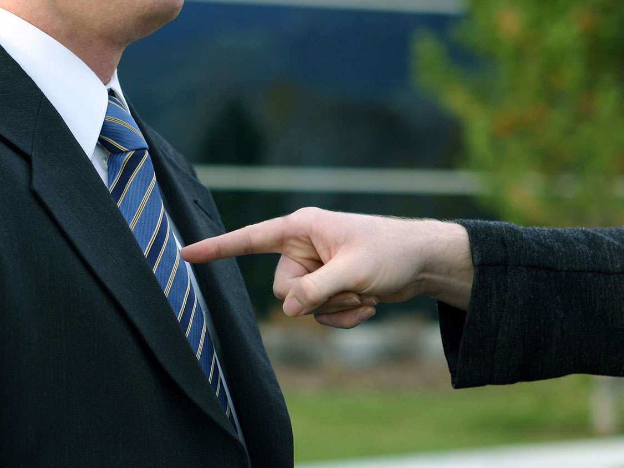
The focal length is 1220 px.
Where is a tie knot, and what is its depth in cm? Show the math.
Location: (120, 130)
Edges: (108, 96), (129, 151)
Apparent size = √((129 - 108)² + (151 - 96)²) = 59 px
Physical size ≈ 4.7 cm
Distance = focal length × physical size / apparent size = 1220 × 4.7 / 59 = 97.2 cm
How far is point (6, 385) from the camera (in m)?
0.827
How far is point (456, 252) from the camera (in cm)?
101.2
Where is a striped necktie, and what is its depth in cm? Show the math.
Location: (156, 234)
Edges: (108, 100), (236, 429)
Apparent size = √((236 - 108)² + (429 - 100)²) = 353 px
Physical size ≈ 27.8 cm
Distance = focal length × physical size / apparent size = 1220 × 27.8 / 353 = 96.1 cm
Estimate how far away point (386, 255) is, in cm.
96.1
